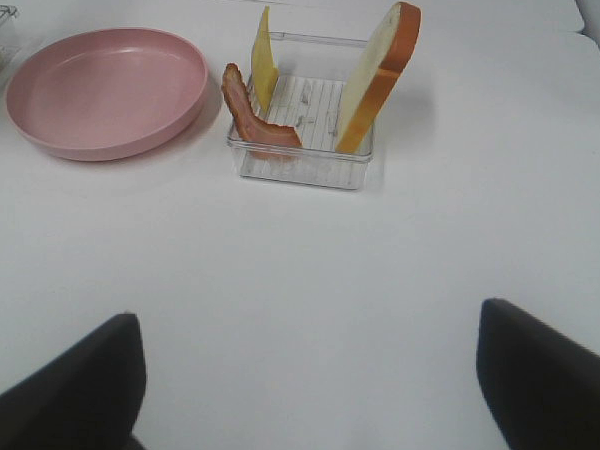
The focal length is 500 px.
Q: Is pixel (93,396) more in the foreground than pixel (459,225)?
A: yes
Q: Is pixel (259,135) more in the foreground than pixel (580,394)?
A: no
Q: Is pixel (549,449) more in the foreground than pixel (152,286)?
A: yes
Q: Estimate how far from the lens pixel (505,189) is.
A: 47.6 cm
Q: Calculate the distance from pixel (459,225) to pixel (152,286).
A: 27.0 cm
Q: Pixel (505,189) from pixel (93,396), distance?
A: 45.2 cm
